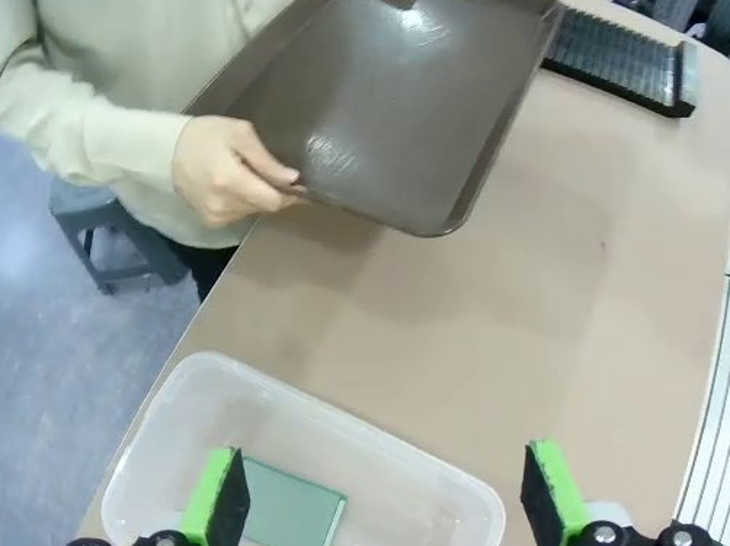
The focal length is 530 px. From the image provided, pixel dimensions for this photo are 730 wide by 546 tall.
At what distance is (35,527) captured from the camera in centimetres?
124.4

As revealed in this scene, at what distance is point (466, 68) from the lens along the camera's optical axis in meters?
0.511

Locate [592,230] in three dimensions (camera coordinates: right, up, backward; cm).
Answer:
(29.0, 5.7, -62.7)

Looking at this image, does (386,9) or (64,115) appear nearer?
(64,115)

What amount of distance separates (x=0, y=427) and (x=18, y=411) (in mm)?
94

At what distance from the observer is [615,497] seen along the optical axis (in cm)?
48.1

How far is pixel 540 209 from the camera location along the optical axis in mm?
641

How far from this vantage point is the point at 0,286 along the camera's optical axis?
1.597 metres

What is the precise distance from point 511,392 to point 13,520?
1583 mm

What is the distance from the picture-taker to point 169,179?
0.428 meters

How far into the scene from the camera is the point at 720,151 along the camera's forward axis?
688mm

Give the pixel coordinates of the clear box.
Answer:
(181, 418)

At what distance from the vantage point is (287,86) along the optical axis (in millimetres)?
525

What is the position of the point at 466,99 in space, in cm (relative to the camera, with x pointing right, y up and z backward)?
(9.8, 17.2, -49.1)

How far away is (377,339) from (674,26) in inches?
66.82

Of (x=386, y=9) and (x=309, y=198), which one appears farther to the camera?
(x=386, y=9)

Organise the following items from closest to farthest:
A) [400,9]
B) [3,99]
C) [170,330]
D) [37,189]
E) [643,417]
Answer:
[3,99], [643,417], [400,9], [170,330], [37,189]

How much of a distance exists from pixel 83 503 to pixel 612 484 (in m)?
1.429
